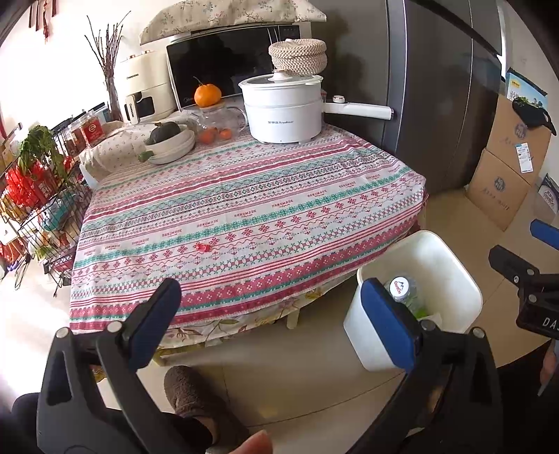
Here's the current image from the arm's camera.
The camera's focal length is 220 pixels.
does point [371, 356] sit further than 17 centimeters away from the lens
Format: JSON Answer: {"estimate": true}
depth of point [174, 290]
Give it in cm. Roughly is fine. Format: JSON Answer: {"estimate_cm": 10}
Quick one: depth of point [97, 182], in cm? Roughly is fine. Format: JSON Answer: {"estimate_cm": 64}
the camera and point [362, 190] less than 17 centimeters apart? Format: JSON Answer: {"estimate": false}
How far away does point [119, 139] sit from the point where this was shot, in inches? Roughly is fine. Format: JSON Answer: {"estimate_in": 24}
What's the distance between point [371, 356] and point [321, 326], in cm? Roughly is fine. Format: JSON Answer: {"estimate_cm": 18}
